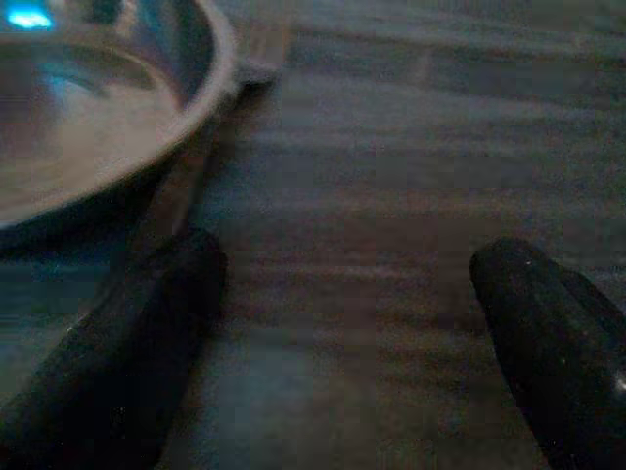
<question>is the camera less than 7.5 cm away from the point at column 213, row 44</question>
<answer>no</answer>
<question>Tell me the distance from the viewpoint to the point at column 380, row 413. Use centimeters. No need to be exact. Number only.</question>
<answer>9</answer>
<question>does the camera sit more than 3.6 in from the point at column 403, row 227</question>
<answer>yes</answer>
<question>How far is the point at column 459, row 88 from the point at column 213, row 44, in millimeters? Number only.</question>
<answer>109</answer>
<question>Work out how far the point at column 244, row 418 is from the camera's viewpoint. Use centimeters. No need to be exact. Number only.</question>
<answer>8</answer>
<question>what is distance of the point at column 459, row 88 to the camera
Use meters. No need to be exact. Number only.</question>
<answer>0.17</answer>
